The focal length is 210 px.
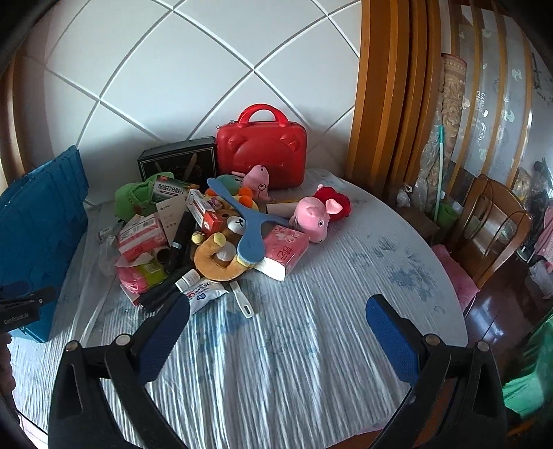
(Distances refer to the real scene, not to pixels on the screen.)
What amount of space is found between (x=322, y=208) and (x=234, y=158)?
12.43 inches

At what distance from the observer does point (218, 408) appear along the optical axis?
24.1cm

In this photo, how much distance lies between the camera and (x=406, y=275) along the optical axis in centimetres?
45.3

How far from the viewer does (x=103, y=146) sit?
56.0 centimetres

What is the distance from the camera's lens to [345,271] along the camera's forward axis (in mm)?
470

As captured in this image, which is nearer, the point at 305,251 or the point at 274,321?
the point at 274,321

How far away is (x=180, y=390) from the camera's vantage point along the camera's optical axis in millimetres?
255

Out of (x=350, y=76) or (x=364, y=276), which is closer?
(x=364, y=276)

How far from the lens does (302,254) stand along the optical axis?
47.6 centimetres

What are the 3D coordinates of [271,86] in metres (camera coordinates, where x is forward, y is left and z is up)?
(0.657, 0.015, 0.547)

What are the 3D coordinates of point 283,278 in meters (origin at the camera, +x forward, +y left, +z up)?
(0.432, -0.015, -0.093)

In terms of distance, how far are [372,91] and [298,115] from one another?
33.8 cm

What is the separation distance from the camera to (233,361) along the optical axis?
0.309 m

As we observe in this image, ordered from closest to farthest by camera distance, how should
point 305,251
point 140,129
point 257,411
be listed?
point 257,411 < point 305,251 < point 140,129

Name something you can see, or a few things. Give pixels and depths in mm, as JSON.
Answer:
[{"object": "black box", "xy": [178, 164], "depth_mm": 619}, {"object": "striped cloth", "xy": [311, 328], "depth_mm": 361}, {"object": "pink tissue pack", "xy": [285, 247], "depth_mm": 443}, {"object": "pink pig plush", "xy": [315, 216], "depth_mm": 501}, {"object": "red bear-shaped case", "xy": [263, 157], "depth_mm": 629}, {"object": "blue paddle", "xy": [251, 235], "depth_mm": 426}]

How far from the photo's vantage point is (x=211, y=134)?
0.710m

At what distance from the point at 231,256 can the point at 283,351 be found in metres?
0.204

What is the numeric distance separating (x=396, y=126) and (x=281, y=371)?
0.995 metres
